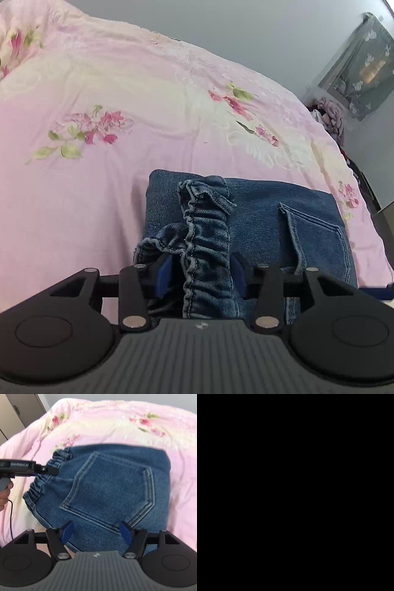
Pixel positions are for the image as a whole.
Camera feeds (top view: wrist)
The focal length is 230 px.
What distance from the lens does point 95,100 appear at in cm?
30.6

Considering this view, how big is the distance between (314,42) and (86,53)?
1.927 metres

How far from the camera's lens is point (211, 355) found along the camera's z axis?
46 mm

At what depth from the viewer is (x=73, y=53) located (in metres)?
0.364

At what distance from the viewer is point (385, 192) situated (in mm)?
2234

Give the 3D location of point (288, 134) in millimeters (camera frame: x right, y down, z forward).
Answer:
(229, -158, 523)

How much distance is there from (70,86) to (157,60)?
24.9 centimetres

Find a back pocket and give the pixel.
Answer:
(315,236)

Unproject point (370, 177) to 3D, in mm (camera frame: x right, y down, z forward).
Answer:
(2397, -286, 2472)

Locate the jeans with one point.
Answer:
(261,224)

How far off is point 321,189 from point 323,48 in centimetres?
186.7

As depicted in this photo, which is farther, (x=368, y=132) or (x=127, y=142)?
(x=368, y=132)

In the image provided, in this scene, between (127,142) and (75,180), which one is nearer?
(75,180)

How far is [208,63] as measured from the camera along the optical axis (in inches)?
22.75

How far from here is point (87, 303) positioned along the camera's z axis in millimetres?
63

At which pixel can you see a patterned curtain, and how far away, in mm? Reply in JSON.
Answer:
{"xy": [367, 66], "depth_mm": 1495}

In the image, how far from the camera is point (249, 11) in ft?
4.002

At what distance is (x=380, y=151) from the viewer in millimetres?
2275

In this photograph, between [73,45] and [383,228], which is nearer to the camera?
[73,45]

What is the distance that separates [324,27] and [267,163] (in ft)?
6.245

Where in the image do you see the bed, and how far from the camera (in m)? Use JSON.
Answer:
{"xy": [78, 182], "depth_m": 0.223}
